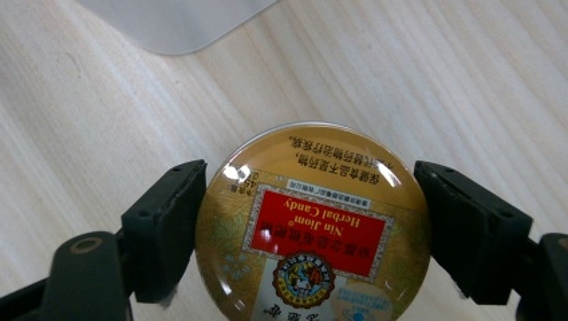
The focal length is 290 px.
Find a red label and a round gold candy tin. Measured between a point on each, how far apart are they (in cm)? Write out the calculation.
Red label: at (300, 225), depth ≈ 7.3 cm
Round gold candy tin: at (312, 250), depth ≈ 7.4 cm
Difference in the image plane ≈ 0.7 cm
Depth difference = 7.4 - 7.3 = 0.1 cm
Total distance = sqrt(difference in the image plane^2 + depth difference^2) = sqrt(0.7^2 + 0.1^2) = 0.7 cm
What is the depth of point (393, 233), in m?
0.074
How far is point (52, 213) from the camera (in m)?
0.126
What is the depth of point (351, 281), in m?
0.075
